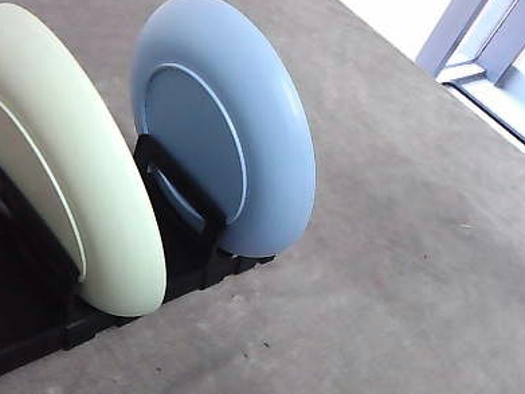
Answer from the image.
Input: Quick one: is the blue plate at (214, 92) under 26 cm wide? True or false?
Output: True.
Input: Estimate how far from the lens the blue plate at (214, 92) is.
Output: It's 382 mm away.
